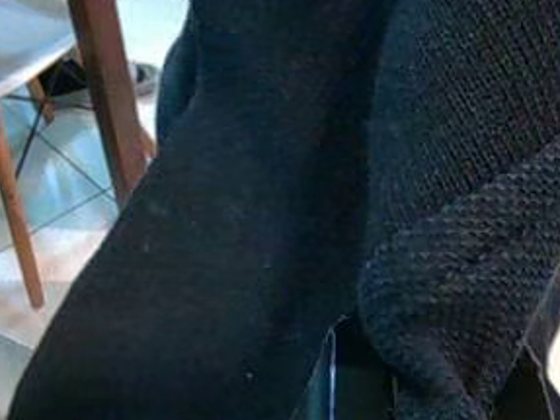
The spot at pixel [457, 370] has a depth from the camera of 2.8 in.
Looking at the spot at pixel [434, 83] and the spot at pixel [129, 219], the one further back is the spot at pixel [129, 219].
The z-distance from the camera to the spot at pixel [498, 362] is 2.9 in.
The spot at pixel [440, 395] lies at roughly 2.7 in from the camera.
The estimated depth of the spot at pixel [479, 141] from the camera is 2.8 in.
The picture puts the spot at pixel [502, 374] at a depth of 2.9 in.
